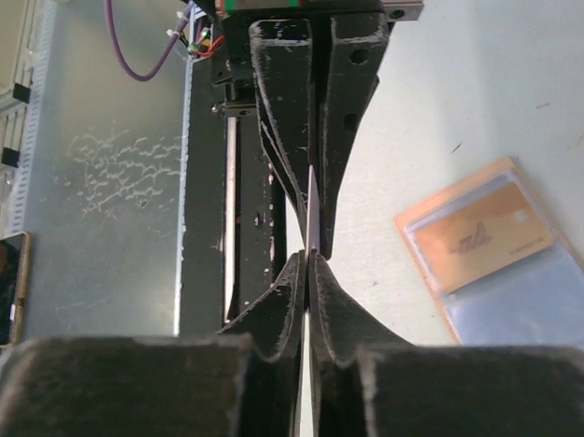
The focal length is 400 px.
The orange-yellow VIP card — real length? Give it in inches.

3.5 inches

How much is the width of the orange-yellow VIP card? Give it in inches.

2.1 inches

